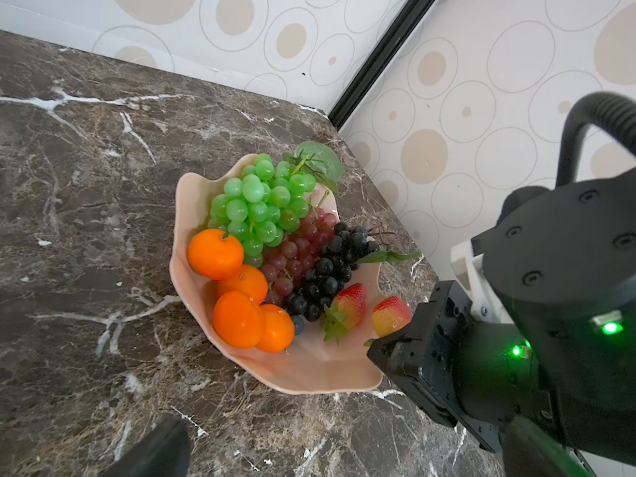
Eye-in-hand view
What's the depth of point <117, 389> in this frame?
Depth: 235 mm.
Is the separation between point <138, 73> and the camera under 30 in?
yes
